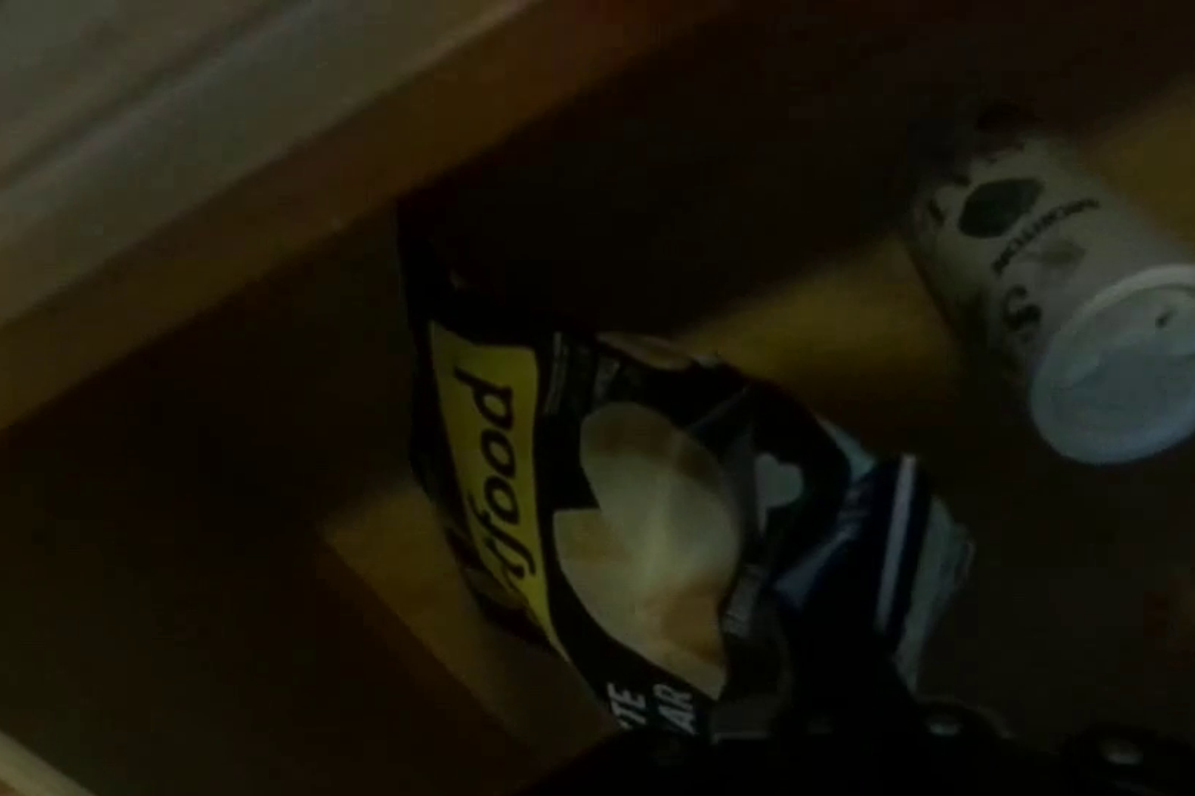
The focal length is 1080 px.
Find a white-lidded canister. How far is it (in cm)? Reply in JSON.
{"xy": [1073, 294], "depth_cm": 19.0}
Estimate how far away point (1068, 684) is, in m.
0.386
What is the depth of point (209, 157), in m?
0.112
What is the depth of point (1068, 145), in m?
0.232
